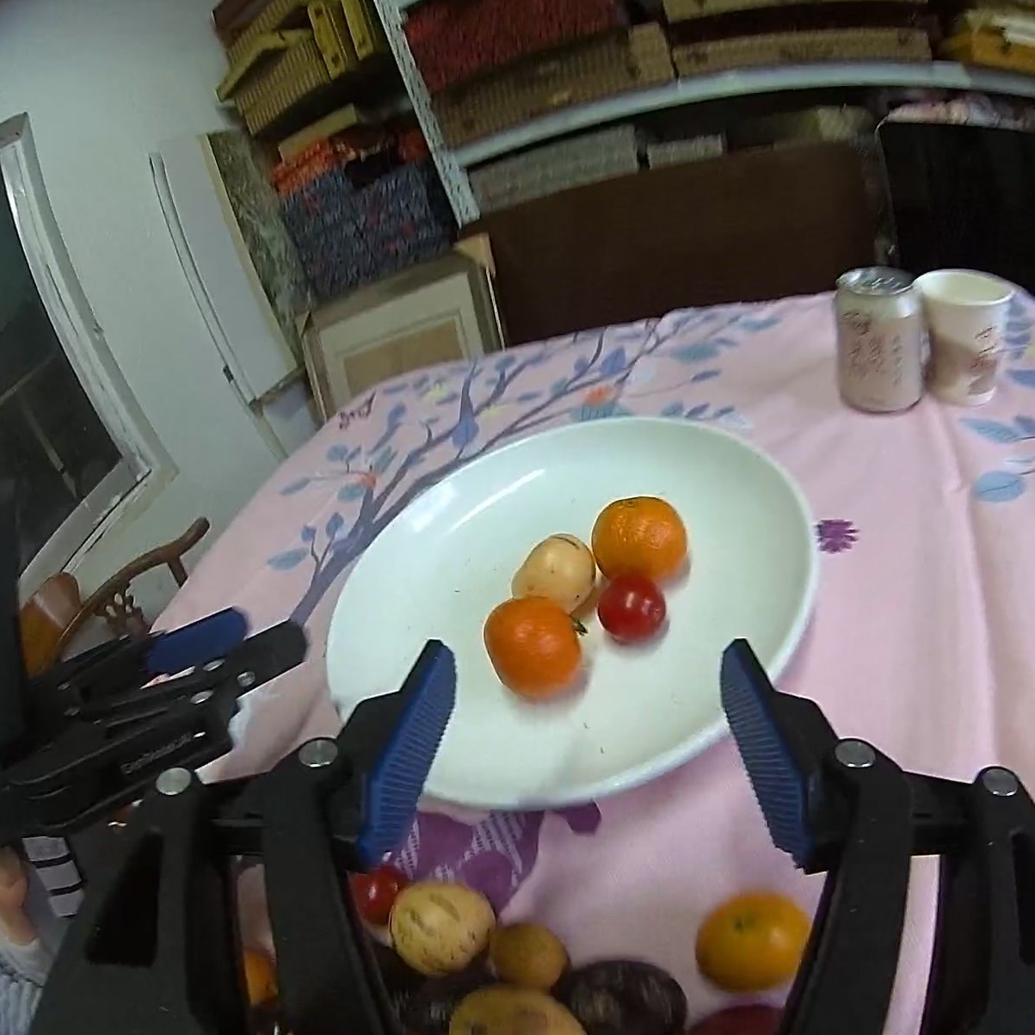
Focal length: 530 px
Across, is the tomato located at (631, 606) bigger than 60 mm?

No

Of the tomato located at (631, 606) and the can located at (880, 339), which has the smaller depth? Reply in plain English.

The tomato is in front.

i need the depth for the plate located at (433, 531)
Use millimetres. No need to be exact. Reply in plain English.

337 mm.

